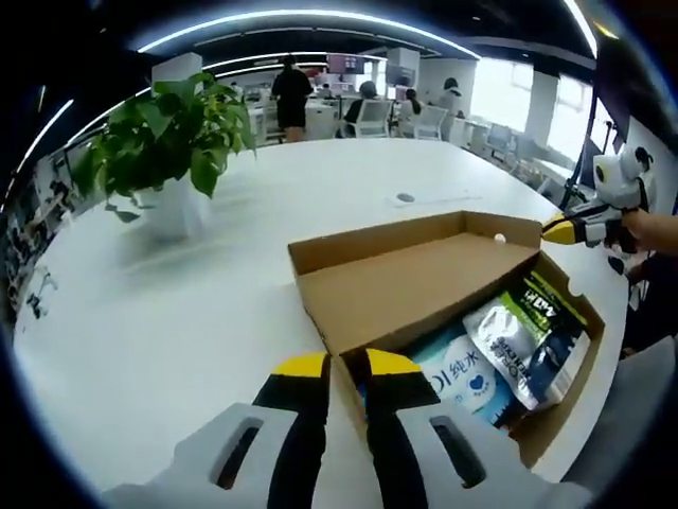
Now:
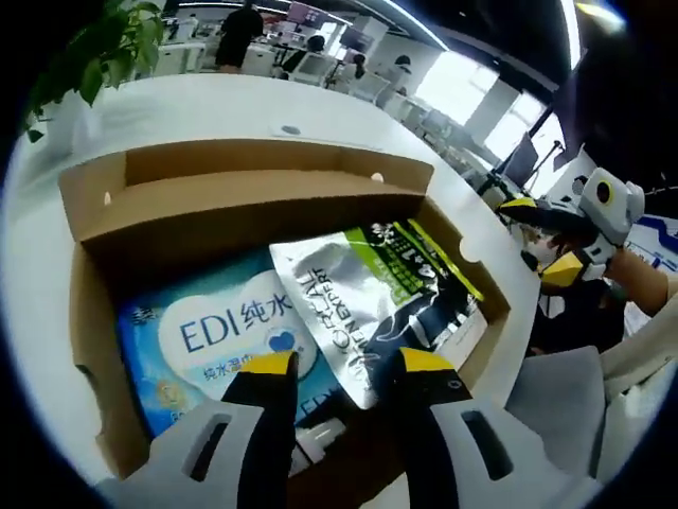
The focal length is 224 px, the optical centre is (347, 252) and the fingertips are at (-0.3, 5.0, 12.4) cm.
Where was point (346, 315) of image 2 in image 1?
[514, 356]
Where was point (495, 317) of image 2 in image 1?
[595, 334]
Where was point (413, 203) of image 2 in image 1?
[533, 259]
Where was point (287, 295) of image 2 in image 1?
[477, 351]
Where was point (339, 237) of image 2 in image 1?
[497, 303]
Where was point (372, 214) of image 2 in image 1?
[512, 278]
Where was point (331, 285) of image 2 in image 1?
[502, 338]
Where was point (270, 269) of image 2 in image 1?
[460, 335]
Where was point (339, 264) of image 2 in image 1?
[503, 322]
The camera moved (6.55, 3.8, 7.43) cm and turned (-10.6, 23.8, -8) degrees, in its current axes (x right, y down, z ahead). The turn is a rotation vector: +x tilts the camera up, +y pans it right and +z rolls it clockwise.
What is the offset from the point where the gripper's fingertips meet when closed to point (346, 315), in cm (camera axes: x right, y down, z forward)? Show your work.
In image 1: (514, 356)
Lens distortion: too large to triangulate
Depth by eye ≈ 13.4 cm
Right of the camera = (x - centre x) · depth / focal length = (346 - 347) · 13.4 / 224 = -0.1 cm
Down from the camera = (y - centre y) · depth / focal length = (315 - 252) · 13.4 / 224 = 3.8 cm
From the fingertips = (right, down, depth) - fingertips = (-0.1, 3.8, 13.4) - (-0.3, 5.0, 12.4) = (0.2, -1.2, 1.0) cm
Between the fingers? maybe
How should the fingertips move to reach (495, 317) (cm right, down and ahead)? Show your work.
In image 1: (595, 334)
Lens distortion: too large to triangulate
Depth by eye ≈ 18.1 cm
Right of the camera ≈ 14.7 cm
Down from the camera ≈ 6.4 cm
From the fingertips = (right, down, depth) - fingertips = (14.7, 6.4, 18.1) - (-0.3, 5.0, 12.4) = (15.0, 1.4, 5.7) cm
Between the fingers? no
